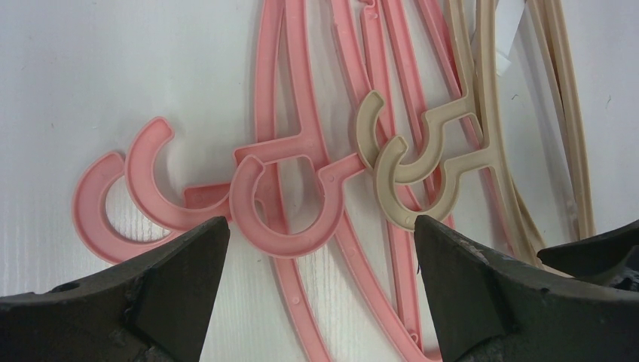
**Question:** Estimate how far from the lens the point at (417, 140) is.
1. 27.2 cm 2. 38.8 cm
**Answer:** 1

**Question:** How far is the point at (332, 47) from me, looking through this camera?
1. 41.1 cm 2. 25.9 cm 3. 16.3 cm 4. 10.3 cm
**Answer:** 2

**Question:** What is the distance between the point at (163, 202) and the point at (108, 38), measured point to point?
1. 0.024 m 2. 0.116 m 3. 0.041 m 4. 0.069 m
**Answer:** 2

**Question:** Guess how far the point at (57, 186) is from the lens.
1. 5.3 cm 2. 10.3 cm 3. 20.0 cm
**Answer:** 3

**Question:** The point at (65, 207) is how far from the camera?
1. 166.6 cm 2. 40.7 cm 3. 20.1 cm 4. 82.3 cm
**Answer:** 3

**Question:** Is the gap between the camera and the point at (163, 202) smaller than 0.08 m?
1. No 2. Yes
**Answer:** 1

